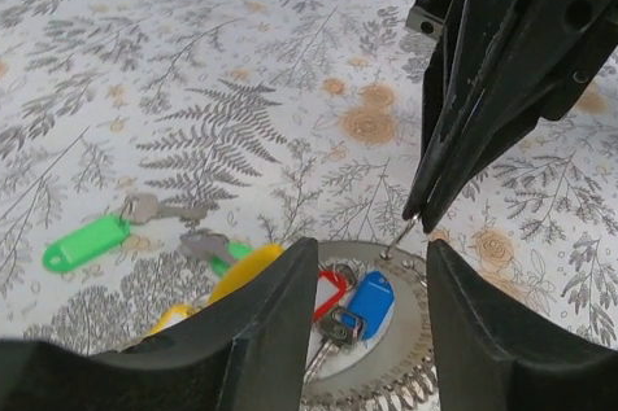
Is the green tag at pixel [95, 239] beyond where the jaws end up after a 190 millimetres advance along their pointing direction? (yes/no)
No
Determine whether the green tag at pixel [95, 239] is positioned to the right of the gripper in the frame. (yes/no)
No
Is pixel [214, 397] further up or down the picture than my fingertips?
Down
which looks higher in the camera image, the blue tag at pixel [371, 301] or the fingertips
The fingertips
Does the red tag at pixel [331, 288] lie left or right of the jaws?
left
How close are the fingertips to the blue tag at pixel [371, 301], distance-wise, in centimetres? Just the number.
15.4
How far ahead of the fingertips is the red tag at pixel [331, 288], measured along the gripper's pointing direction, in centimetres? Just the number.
6.2
